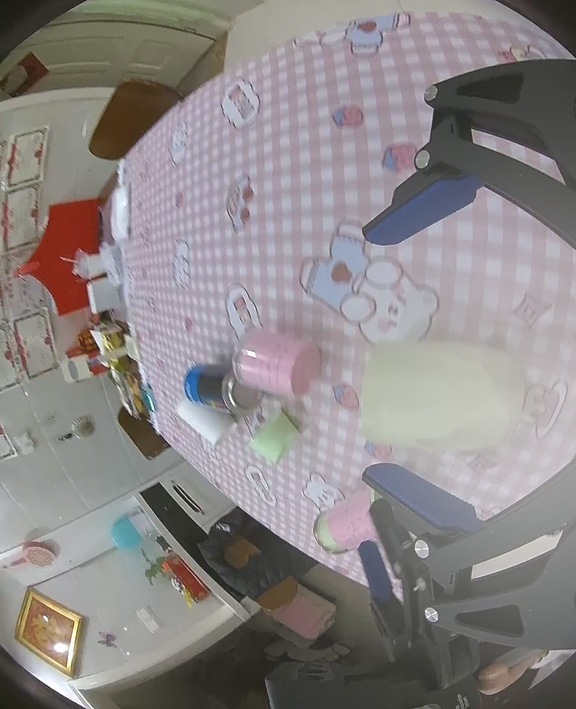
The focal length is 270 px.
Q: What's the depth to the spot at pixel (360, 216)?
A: 20.6 centimeters.
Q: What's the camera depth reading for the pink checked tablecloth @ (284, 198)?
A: 24.6 centimeters.
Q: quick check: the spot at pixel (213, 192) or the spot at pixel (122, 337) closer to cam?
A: The spot at pixel (213, 192).
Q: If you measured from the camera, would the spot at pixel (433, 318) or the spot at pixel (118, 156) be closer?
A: The spot at pixel (433, 318).
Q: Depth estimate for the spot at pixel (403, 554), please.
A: 10.4 centimeters.
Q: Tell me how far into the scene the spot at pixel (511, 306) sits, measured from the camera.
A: 14.8 centimeters.
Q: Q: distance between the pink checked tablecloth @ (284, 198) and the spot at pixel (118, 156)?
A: 81.1 centimeters.
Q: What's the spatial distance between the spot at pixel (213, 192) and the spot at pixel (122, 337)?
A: 61.8 centimeters.
